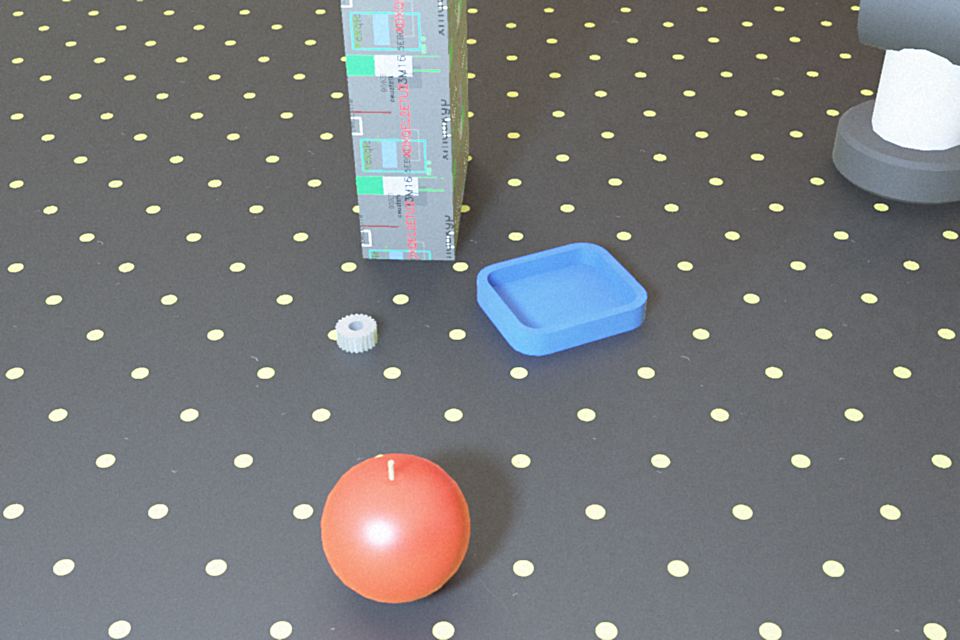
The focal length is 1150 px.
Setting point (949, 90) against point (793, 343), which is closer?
point (793, 343)

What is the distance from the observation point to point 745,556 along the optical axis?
1.948 ft

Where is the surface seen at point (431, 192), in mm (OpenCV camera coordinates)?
(-33, -87, 785)

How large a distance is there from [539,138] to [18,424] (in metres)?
0.479

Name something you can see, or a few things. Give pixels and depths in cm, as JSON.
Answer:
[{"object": "gear", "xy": [356, 333], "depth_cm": 73.1}]

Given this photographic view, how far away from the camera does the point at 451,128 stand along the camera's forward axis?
0.763m

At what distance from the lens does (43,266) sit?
0.818 metres

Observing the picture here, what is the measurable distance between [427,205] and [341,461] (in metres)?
0.214

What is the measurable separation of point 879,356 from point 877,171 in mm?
203

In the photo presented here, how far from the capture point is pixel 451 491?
55.5 centimetres

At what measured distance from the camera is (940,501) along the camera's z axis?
0.623 m

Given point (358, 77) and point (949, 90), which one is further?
point (949, 90)

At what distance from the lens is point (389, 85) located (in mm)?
739

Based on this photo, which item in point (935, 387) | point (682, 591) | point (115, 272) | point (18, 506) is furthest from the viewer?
point (115, 272)

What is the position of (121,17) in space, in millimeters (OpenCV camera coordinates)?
(-370, -312, 1188)

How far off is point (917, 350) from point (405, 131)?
357 mm

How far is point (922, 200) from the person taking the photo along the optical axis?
34.09 inches

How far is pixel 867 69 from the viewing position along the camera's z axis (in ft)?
3.497
